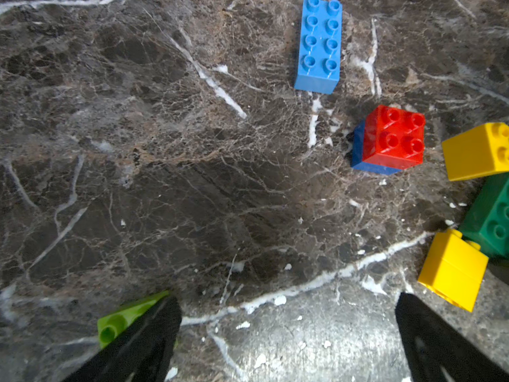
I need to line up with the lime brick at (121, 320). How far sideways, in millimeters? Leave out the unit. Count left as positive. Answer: +89
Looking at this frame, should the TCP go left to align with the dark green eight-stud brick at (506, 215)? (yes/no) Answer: no
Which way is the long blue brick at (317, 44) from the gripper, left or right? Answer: right
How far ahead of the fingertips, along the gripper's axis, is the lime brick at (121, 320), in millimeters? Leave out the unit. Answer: 14
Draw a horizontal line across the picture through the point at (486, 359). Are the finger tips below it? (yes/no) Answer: no
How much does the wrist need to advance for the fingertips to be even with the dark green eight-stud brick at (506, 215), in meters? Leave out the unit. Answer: 0.072
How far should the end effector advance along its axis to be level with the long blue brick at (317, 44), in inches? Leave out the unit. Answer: 5.1
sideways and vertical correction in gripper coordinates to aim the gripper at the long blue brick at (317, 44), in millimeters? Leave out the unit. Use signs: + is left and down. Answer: (-25, -95)
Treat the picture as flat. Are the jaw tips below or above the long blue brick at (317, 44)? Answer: below
